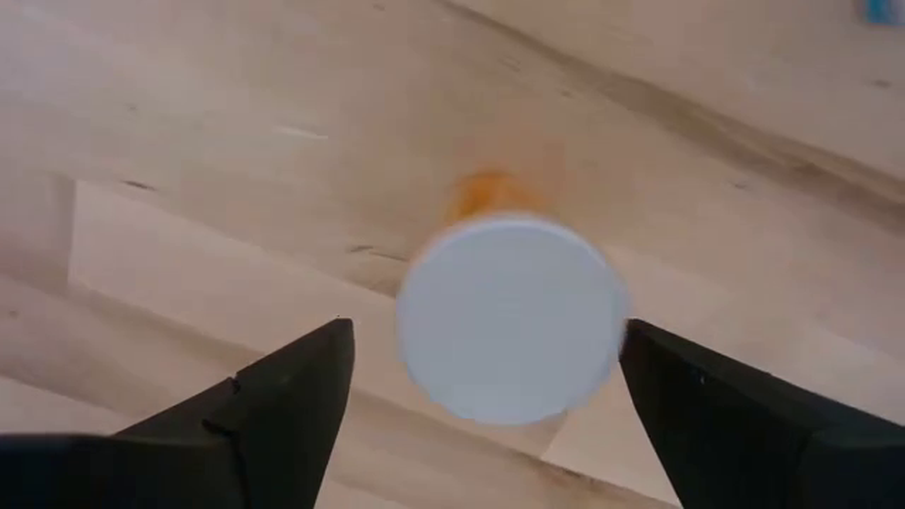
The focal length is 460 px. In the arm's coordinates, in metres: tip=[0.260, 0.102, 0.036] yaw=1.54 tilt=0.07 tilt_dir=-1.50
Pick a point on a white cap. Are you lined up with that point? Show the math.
White cap: at (511, 318)
Where the gripper would land: (493, 335)
Error right in the image ≈ 0.002 m
Error up in the image ≈ 0.015 m
Image right, in the arm's axes = (cos(yaw), sin(yaw)) = (cos(1.54), sin(1.54)) = (0.031, 1.000)
Image up, in the arm's axes = (-sin(yaw), cos(yaw)) = (-1.000, 0.031)
Move = error right × image right + error up × image up = 0.002 × (0.031, 1.000) + 0.015 × (-1.000, 0.031) = (-0.015, 0.002) m
Target = tip + move = (0.260, 0.102) + (-0.015, 0.002) = (0.245, 0.104) m
Distance to move = √((-0.015)² + 0.002²) = 0.015 m
Lined up (within 0.02 m)? 0.015 < 0.02, so yes
